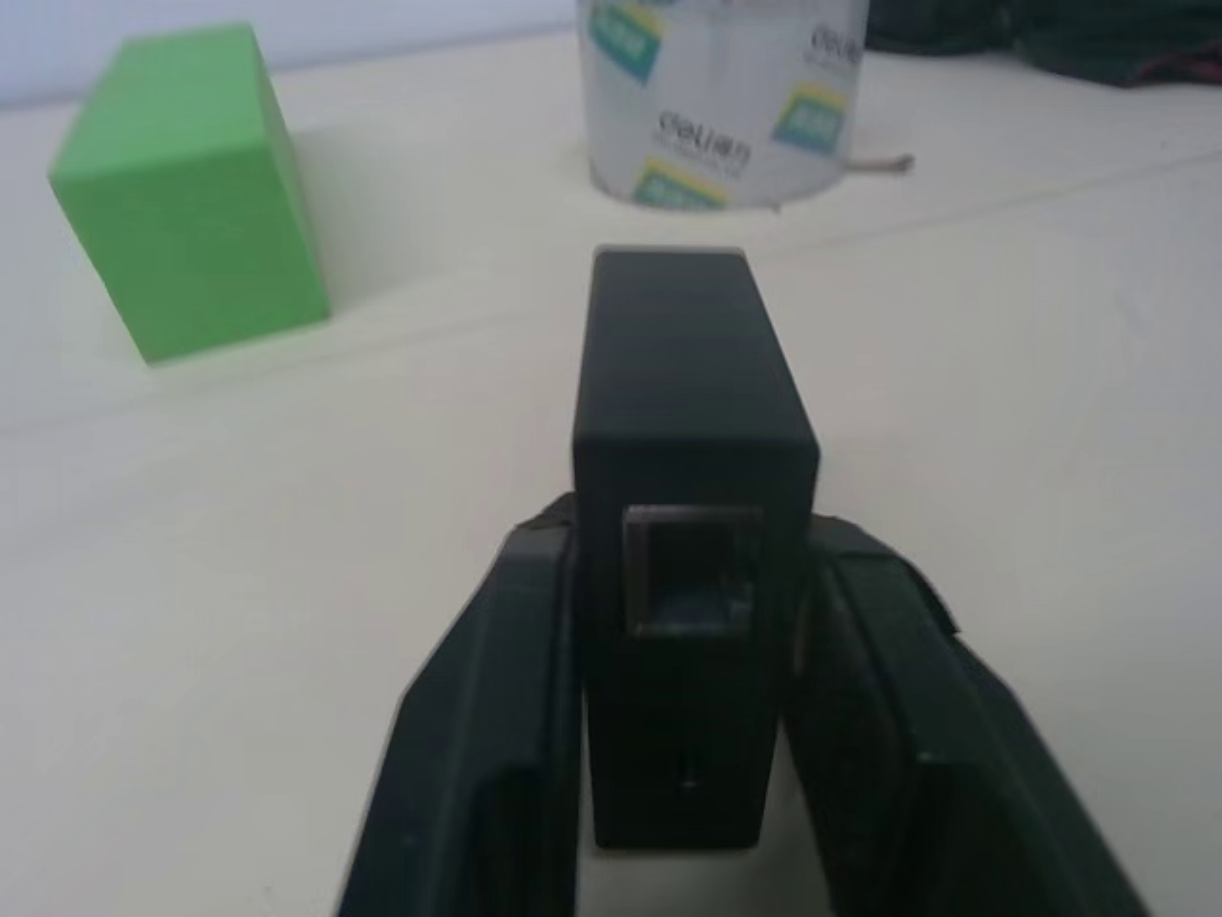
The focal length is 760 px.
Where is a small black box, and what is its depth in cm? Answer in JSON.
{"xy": [694, 440], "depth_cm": 6.7}
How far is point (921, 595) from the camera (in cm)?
7.0
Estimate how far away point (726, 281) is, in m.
0.10
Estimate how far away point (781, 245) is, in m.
0.22
